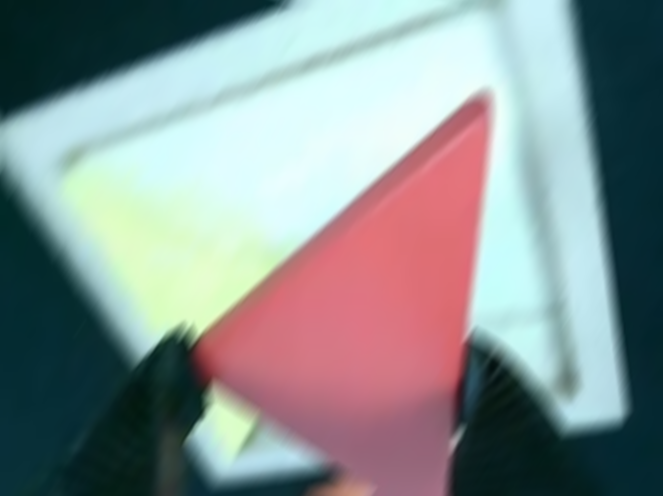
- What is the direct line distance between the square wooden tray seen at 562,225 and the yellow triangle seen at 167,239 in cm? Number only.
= 9.7
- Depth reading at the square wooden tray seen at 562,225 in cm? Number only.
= 15.4
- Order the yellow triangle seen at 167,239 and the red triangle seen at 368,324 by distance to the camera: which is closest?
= red triangle
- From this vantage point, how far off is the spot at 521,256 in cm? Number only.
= 15.9
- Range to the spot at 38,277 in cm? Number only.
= 17.0
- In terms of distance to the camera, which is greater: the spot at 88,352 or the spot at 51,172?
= spot at 88,352
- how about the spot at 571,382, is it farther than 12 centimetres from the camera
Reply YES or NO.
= YES.
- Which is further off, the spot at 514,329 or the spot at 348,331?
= spot at 514,329
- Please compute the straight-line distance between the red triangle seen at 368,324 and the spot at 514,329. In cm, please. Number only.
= 6.8
